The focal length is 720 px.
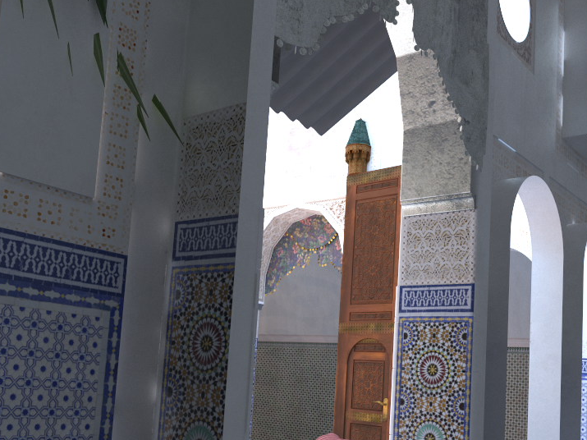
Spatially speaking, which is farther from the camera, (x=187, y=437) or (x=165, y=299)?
(x=165, y=299)

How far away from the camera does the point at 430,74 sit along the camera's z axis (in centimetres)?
257

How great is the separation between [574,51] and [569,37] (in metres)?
0.09

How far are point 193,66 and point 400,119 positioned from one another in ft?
12.7

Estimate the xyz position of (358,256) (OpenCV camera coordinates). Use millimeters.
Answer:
(478, 274, 5355)

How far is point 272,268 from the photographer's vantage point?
6.33m

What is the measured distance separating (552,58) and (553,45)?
0.08m

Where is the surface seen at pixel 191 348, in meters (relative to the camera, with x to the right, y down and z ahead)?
(-0.23, 0.29, 1.60)

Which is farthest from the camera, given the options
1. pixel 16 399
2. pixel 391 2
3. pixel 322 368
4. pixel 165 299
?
pixel 322 368

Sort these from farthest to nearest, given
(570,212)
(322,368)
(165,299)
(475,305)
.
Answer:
(322,368)
(570,212)
(475,305)
(165,299)

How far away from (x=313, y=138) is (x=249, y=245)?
453cm

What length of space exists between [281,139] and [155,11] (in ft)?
14.5

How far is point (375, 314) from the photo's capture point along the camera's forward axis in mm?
5137

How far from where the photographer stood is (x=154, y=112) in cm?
173

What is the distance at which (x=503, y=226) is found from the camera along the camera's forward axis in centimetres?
302

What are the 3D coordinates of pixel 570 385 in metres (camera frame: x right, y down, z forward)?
(1.40, 0.83, 3.62)

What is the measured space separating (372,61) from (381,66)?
0.09m

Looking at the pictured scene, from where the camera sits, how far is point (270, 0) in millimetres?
1633

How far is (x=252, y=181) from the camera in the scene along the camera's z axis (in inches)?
60.2

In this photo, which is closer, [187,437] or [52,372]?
[52,372]

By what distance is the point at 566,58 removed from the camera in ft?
13.6

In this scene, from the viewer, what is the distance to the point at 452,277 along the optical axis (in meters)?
2.44

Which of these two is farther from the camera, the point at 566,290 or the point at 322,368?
the point at 322,368
